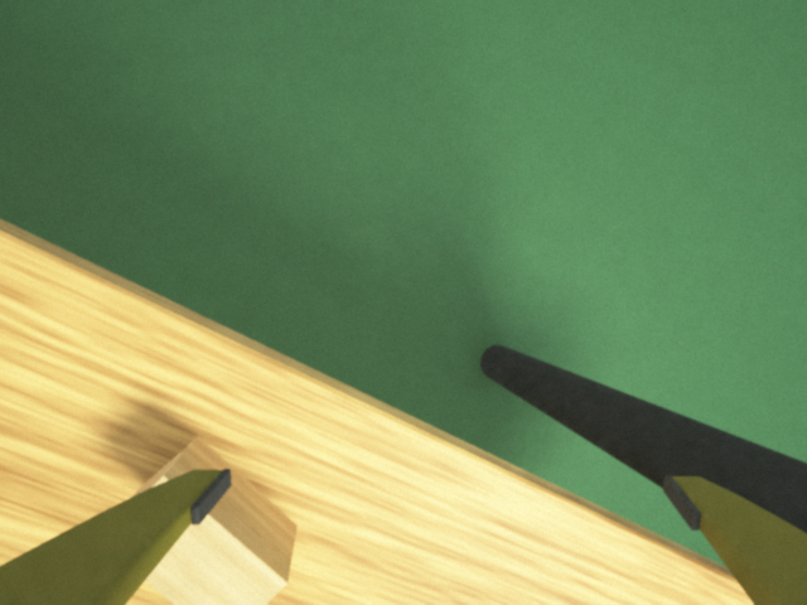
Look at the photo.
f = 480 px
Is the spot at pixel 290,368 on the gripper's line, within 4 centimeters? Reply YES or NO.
NO
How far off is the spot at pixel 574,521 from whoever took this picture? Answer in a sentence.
Relative to the camera, the spot at pixel 574,521 sits at a depth of 29.5 centimeters.
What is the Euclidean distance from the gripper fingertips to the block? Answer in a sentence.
The distance from the fingertips to the block is 13.6 centimeters.
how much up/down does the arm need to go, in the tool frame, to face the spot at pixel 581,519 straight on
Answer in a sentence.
Aligning the fingers with the spot at pixel 581,519, as seen in the wrist camera, takes a vertical move of 12.5 centimeters down.
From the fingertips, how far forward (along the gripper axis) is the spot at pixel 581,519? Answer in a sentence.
Depth-wise, along the approach, the spot at pixel 581,519 lies in front of the fingers by 15.8 centimeters.
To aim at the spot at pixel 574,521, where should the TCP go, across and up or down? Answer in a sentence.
Lining the jaws up with the spot at pixel 574,521 requires a translation of 7.4 centimeters right and 12.5 centimeters down.
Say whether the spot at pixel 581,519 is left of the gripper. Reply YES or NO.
NO
